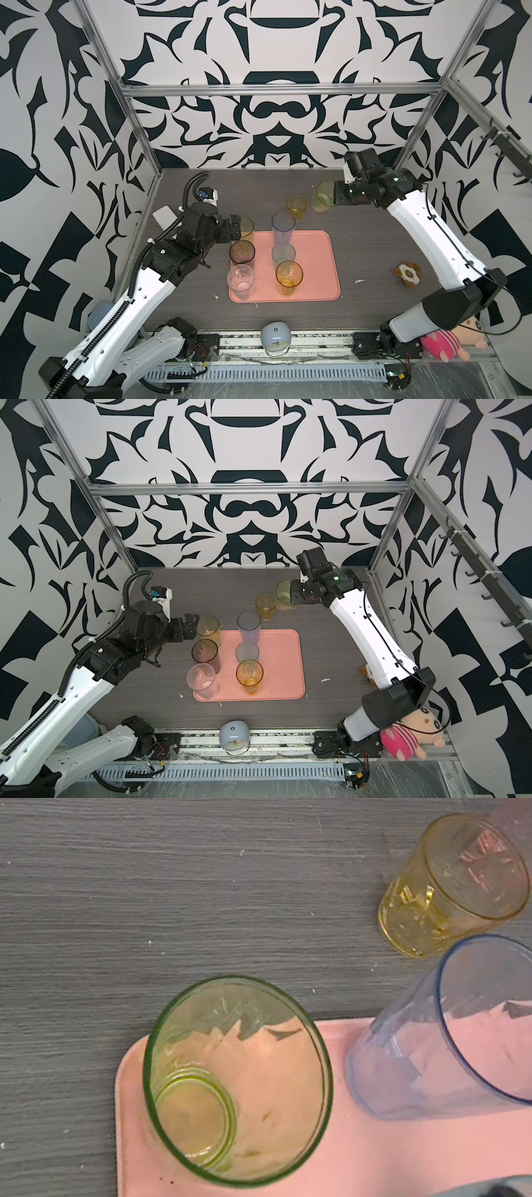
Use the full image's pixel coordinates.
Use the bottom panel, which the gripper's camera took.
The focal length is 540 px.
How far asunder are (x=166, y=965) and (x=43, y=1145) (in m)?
0.14

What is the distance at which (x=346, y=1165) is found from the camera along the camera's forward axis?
0.39m

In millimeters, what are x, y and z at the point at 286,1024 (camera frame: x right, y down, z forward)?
(9, 10, 264)

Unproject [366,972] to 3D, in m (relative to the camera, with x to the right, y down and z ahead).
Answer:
(0.079, -0.022, 0.444)

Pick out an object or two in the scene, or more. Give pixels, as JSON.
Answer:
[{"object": "yellow-green glass", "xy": [237, 1080]}]

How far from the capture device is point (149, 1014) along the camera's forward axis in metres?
0.38

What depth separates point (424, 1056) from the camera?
29.6 cm

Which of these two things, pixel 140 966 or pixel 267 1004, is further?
pixel 140 966

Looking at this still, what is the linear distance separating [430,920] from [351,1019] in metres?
0.09

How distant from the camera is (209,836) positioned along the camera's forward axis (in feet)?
1.44

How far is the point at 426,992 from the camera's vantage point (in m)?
0.28

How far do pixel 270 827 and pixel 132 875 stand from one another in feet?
0.43

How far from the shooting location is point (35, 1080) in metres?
0.34

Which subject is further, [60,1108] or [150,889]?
[150,889]

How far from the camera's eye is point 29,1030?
1.144 feet

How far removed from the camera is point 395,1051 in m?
0.32

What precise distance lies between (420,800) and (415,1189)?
331mm
